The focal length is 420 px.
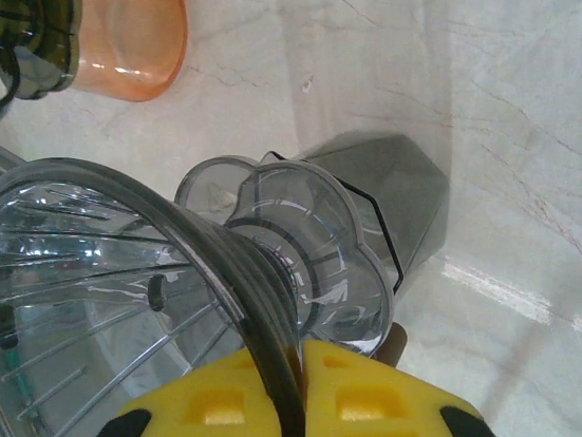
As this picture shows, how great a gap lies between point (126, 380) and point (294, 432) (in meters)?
0.097

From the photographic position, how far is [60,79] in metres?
0.226

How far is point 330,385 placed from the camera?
71mm

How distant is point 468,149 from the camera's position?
0.731 feet

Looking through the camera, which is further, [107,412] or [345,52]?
[345,52]

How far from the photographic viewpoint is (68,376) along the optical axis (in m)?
0.134

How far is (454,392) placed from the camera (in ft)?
0.877

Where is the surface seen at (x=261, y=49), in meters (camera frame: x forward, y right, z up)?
(0.265, -0.019, 0.110)

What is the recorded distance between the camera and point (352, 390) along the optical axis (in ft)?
0.233

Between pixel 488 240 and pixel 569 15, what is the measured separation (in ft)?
0.375

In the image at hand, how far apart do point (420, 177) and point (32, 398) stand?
202 millimetres

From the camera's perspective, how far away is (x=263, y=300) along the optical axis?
0.074 metres

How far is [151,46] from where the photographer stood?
10.83 inches

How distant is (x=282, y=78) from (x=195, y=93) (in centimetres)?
7.4

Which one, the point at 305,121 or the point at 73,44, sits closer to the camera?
the point at 73,44

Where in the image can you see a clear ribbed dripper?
(96, 302)

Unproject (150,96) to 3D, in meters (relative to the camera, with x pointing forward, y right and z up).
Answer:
(0.308, -0.106, 0.092)

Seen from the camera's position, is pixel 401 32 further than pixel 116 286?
Yes
